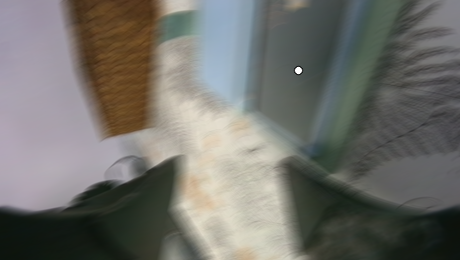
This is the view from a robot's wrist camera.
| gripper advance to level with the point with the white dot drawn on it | 23 millimetres |
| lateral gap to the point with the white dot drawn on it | Right: 36 millimetres |
